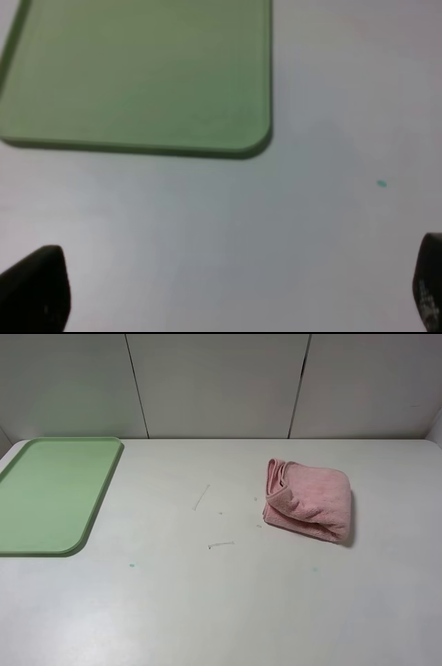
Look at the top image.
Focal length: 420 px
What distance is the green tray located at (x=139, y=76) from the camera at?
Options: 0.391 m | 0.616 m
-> 0.391 m
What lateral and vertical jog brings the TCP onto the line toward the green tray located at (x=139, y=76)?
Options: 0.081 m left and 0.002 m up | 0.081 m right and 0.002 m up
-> 0.081 m left and 0.002 m up
